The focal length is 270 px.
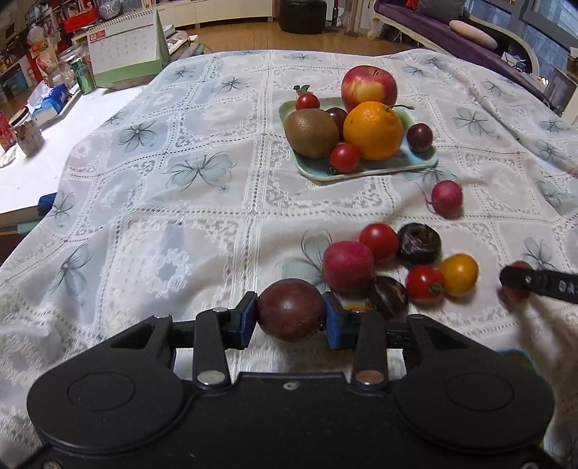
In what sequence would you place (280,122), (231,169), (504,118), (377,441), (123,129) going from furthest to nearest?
(504,118) → (123,129) → (280,122) → (231,169) → (377,441)

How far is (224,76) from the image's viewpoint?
0.454m

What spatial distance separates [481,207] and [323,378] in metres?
0.304

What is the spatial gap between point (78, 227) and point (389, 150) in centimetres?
40.8

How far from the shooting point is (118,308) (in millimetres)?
188

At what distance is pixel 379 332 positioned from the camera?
8.4 cm

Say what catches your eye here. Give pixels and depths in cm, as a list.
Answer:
- dark purple plum [291,310]: 13.2 cm

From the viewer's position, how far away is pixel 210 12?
1.816 metres

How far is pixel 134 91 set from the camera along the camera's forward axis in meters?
0.623

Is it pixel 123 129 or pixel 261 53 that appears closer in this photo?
pixel 123 129

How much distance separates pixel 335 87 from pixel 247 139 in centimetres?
21.0

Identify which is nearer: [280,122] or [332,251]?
[332,251]

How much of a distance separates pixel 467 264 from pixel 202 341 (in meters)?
0.209

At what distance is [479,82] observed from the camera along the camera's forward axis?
45.7 cm

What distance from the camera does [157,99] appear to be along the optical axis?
1.423ft

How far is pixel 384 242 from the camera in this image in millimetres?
217

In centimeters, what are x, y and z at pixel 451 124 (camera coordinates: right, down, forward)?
(24.9, -17.2, 34.3)

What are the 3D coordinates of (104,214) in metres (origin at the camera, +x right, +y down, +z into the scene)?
(-0.234, -0.025, 0.278)
